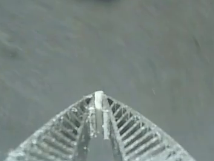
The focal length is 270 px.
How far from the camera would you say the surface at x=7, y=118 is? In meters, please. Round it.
0.25 m
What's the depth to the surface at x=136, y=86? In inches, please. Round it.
9 in
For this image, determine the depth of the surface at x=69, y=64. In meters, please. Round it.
0.23 m
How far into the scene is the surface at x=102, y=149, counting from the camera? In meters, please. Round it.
0.25 m
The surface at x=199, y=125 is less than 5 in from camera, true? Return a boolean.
False
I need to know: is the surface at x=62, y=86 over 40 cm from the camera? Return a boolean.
False
